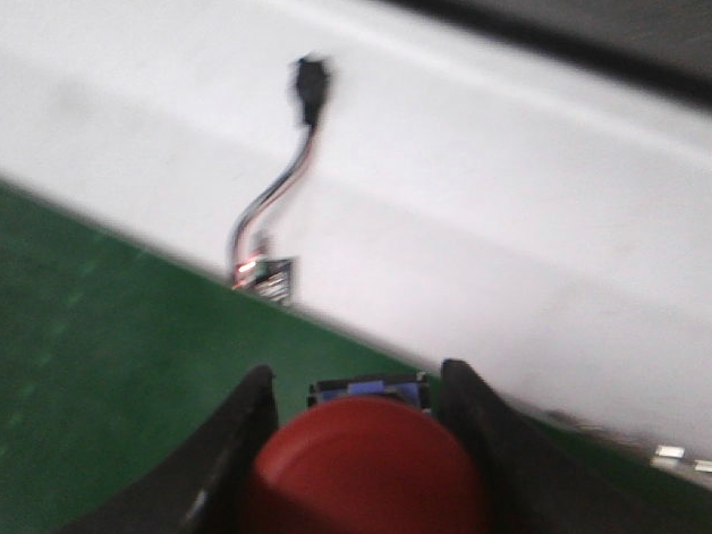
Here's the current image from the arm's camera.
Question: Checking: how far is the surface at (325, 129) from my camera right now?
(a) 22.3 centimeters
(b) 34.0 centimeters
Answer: (b) 34.0 centimeters

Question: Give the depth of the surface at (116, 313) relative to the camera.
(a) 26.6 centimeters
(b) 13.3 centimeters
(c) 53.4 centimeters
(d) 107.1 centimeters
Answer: (a) 26.6 centimeters

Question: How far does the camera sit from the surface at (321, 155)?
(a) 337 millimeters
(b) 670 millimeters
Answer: (a) 337 millimeters

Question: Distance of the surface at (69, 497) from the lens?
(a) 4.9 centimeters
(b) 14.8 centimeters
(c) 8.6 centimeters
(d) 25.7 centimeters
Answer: (d) 25.7 centimeters

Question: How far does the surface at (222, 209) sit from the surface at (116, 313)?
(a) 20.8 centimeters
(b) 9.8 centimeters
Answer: (b) 9.8 centimeters

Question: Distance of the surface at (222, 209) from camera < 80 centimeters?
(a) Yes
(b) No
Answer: (a) Yes

